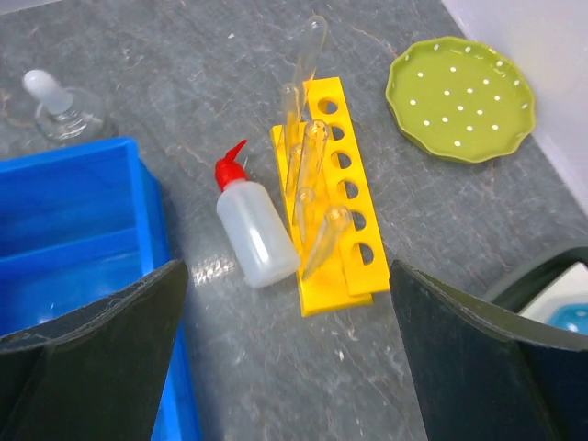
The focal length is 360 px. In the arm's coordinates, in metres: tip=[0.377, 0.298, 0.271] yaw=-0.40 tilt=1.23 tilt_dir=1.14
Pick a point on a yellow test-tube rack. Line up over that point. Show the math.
Yellow test-tube rack: pixel (345, 280)
Going straight down, the gripper lands at: (275, 325)
Gap right in the image ≈ 0.060 m
Gap up in the image ≈ 0.030 m
Image right, in the arm's axes = (cos(yaw), sin(yaw)) = (cos(-0.40), sin(-0.40)) = (0.921, -0.389)
Image up, in the arm's axes = (-sin(yaw), cos(yaw)) = (0.389, 0.921)
Move = gap right × image right + gap up × image up = 0.060 × (0.921, -0.389) + 0.030 × (0.389, 0.921) = (0.067, 0.004) m
New position = tip + move = (0.377, 0.298) + (0.067, 0.004) = (0.444, 0.302) m
Distance to move = √(0.067² + 0.004²) = 0.067 m
Lined up before moving (within 0.02 m)? 0.067 ≥ 0.02, so no
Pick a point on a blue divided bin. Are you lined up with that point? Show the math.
Blue divided bin: pixel (83, 222)
Going straight down, the gripper lands at: (275, 325)
Gap right in the image ≈ -0.223 m
Gap up in the image ≈ 0.115 m
Image right, in the arm's axes = (cos(yaw), sin(yaw)) = (cos(-0.40), sin(-0.40)) = (0.921, -0.389)
Image up, in the arm's axes = (-sin(yaw), cos(yaw)) = (0.389, 0.921)
Move = gap right × image right + gap up × image up = -0.223 × (0.921, -0.389) + 0.115 × (0.389, 0.921) = (-0.161, 0.193) m
New position = tip + move = (0.377, 0.298) + (-0.161, 0.193) = (0.216, 0.491) m
Distance to move = √((-0.161)² + 0.193²) = 0.251 m
Lined up (within 0.02 m)? 0.251 ≥ 0.02, so no
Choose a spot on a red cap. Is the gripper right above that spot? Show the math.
Red cap: pixel (227, 170)
Going straight down, the gripper lands at: (275, 325)
Gap right in the image ≈ -0.054 m
Gap up in the image ≈ 0.162 m
Image right, in the arm's axes = (cos(yaw), sin(yaw)) = (cos(-0.40), sin(-0.40)) = (0.921, -0.389)
Image up, in the arm's axes = (-sin(yaw), cos(yaw)) = (0.389, 0.921)
Move = gap right × image right + gap up × image up = -0.054 × (0.921, -0.389) + 0.162 × (0.389, 0.921) = (0.013, 0.170) m
New position = tip + move = (0.377, 0.298) + (0.013, 0.170) = (0.390, 0.468) m
Distance to move = √(0.013² + 0.170²) = 0.170 m
Lined up (within 0.02 m)? 0.170 ≥ 0.02, so no
